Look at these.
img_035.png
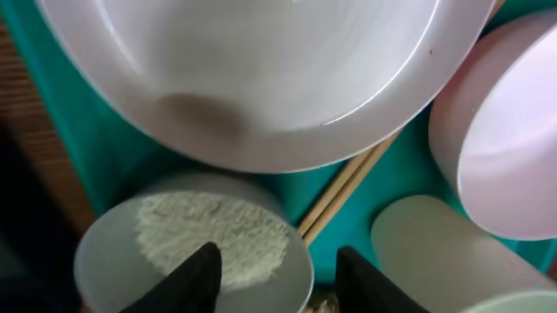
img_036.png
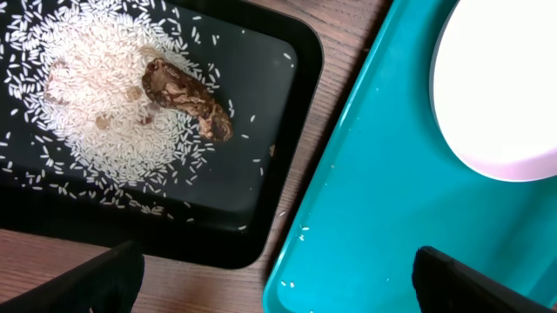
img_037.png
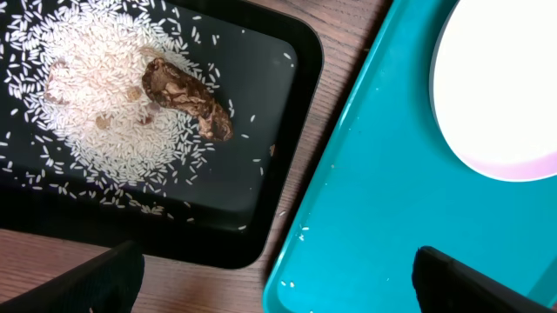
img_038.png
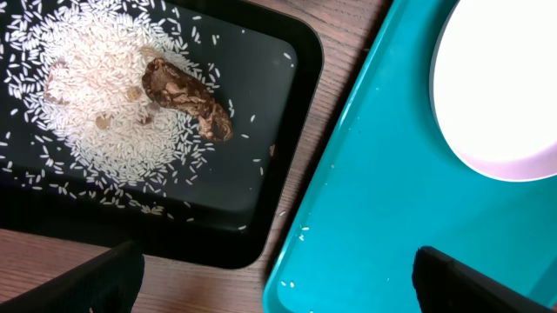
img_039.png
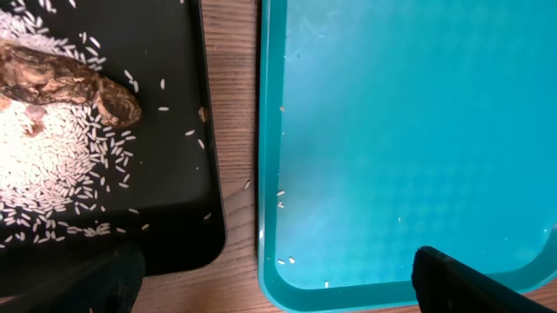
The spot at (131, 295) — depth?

Roughly 8.8 cm from the viewpoint.

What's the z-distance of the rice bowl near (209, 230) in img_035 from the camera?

Looks like 19.0 cm.

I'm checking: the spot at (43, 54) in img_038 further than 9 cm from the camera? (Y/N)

Y.

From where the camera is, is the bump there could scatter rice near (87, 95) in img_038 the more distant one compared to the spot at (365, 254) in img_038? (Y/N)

N.

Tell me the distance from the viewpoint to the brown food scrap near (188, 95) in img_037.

19.0 cm or so.

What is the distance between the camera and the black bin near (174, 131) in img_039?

Around 18.8 cm.

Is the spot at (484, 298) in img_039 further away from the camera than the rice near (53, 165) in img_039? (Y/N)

N.

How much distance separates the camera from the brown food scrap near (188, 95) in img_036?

About 19.0 cm from the camera.

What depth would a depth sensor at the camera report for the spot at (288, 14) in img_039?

It's 17.7 cm away.

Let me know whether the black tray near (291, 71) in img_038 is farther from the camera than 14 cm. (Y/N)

Y.

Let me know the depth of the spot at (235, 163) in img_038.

23.3 cm from the camera.

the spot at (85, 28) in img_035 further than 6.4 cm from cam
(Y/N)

Y.

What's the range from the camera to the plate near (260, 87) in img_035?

Roughly 15.0 cm.

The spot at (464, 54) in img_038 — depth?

Somewhere near 22.0 cm.

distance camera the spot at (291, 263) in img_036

Roughly 26.8 cm from the viewpoint.

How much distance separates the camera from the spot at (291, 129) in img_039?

Roughly 20.0 cm from the viewpoint.

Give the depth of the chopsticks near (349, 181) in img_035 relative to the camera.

Depth: 18.5 cm.

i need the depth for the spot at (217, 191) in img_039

Approximately 20.2 cm.

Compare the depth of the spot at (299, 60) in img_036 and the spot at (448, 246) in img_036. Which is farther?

the spot at (448, 246) in img_036

